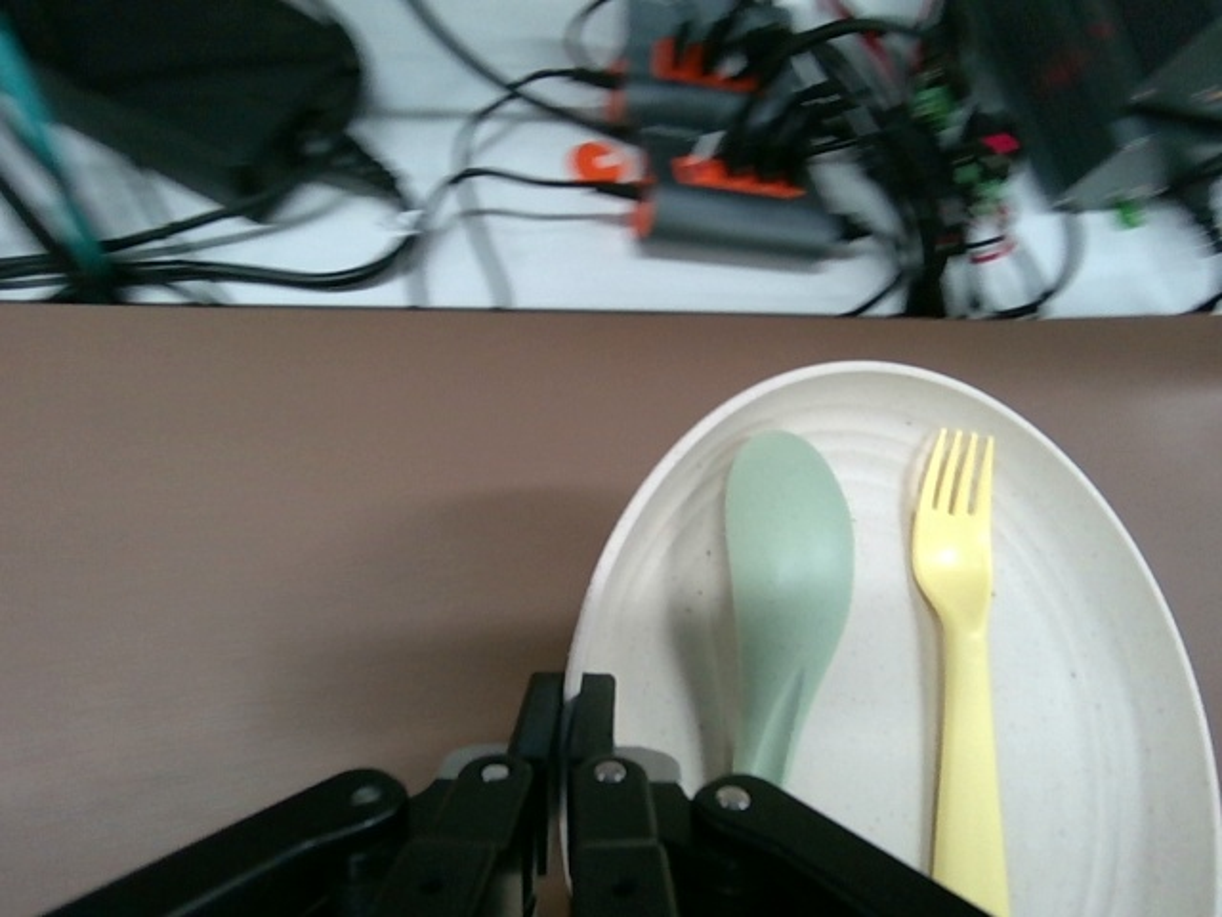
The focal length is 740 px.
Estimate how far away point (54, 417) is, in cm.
24.8
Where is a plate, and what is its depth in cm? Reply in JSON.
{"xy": [1089, 631], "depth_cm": 19.7}
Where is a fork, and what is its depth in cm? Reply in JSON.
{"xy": [959, 631], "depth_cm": 18.8}
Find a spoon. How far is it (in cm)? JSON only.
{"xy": [787, 574], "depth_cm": 17.2}
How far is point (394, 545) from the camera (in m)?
0.264
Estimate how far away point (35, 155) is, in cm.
28.5
